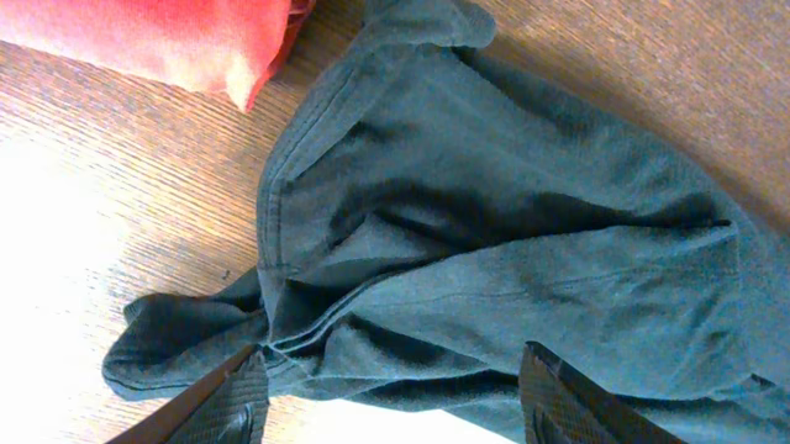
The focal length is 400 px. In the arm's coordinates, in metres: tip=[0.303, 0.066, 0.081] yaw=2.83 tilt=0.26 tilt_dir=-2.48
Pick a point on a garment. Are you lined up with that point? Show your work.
Garment: pixel (486, 221)
Where the gripper would land: (368, 262)
Offset right in the picture ≈ 0.054 m
Offset up in the picture ≈ 0.013 m
Picture right, in the arm's axes = (cos(yaw), sin(yaw)) = (cos(2.83), sin(2.83)) = (-0.952, 0.307)
Picture up, in the arm's axes = (-sin(yaw), cos(yaw)) = (-0.307, -0.952)
Move = offset right * picture right + offset up * picture up = 0.054 * (-0.952, 0.307) + 0.013 * (-0.307, -0.952) = (-0.055, 0.004) m
Goal = tip + move = (0.303, 0.066) + (-0.055, 0.004) = (0.248, 0.070) m
Distance to move = sqrt((-0.055)^2 + 0.004^2) = 0.055 m
Lined up (within 0.02 m)? 0.055 >= 0.02, so no
